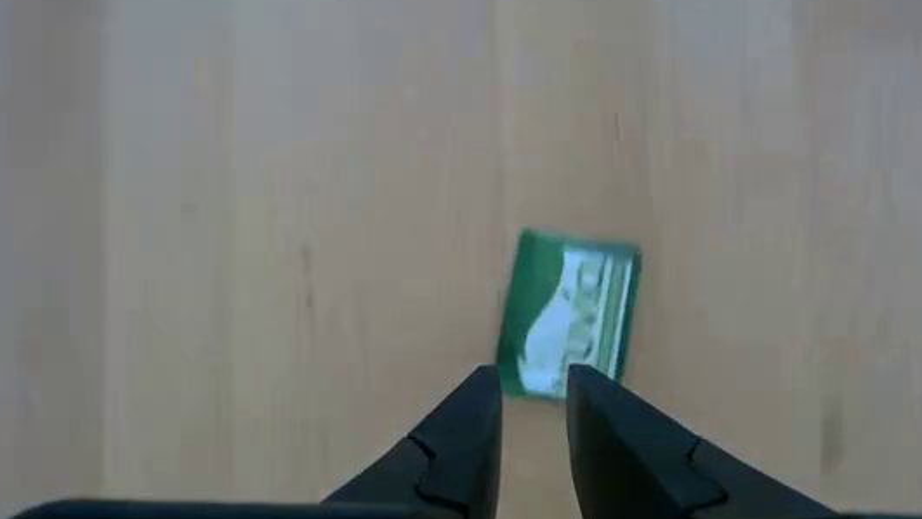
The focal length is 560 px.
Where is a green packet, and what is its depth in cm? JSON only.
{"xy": [568, 315], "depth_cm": 17.6}
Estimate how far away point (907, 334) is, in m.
0.17
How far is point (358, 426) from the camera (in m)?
0.18
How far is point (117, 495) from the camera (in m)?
0.18
